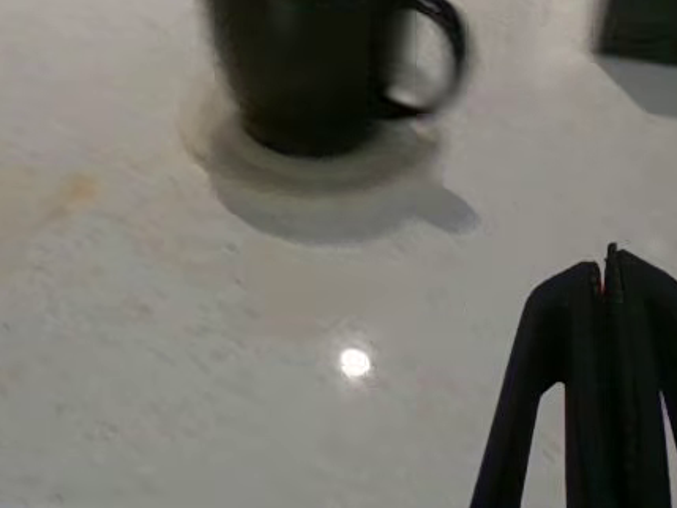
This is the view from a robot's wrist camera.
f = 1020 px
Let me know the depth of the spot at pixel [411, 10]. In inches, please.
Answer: 15.4 in
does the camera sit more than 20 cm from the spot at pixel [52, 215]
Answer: Yes
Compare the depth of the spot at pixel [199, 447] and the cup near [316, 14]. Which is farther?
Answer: The cup near [316, 14]
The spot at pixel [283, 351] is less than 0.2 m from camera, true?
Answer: No
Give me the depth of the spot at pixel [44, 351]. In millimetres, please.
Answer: 342 mm
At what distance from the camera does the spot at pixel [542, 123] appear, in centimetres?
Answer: 43.8 cm
